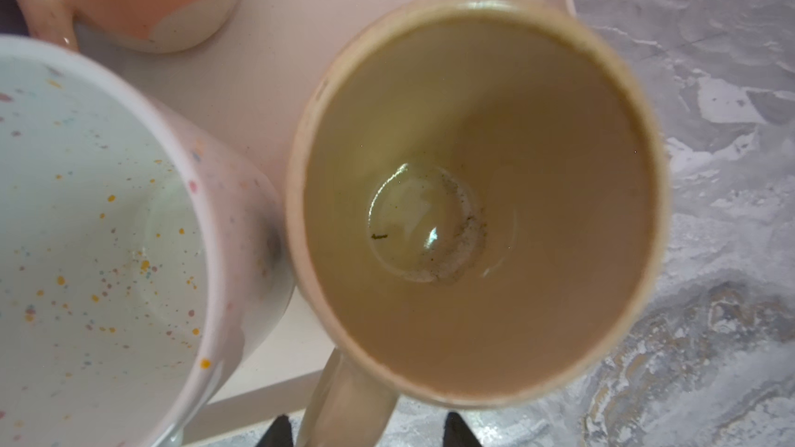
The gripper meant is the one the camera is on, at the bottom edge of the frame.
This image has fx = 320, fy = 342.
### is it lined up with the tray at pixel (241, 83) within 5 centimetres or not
No.

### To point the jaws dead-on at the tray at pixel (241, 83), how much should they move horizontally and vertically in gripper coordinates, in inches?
You'd move 2.3 inches to the left and 3.4 inches up.

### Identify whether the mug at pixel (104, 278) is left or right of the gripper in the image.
The answer is left.

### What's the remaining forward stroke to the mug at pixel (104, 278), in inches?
2.4 inches more.

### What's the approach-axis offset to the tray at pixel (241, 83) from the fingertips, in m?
Approx. 0.111 metres.

